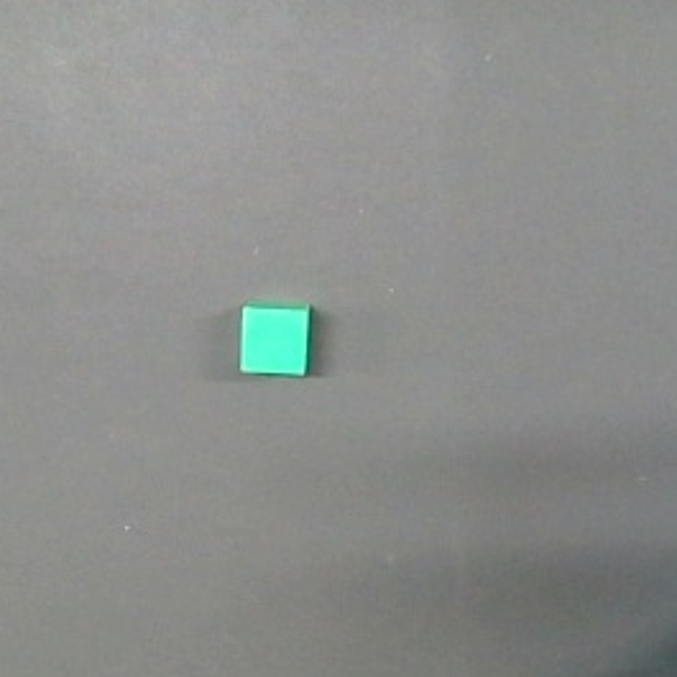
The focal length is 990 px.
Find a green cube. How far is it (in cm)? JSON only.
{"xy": [274, 341], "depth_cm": 53.8}
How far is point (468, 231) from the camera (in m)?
0.556
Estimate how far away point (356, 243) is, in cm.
55.9
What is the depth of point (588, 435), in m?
0.581
